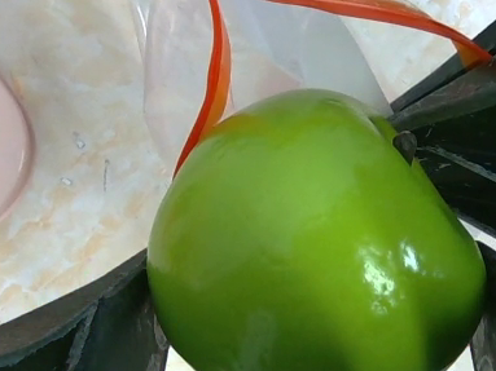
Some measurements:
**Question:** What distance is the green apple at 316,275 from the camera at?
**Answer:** 3.8 inches

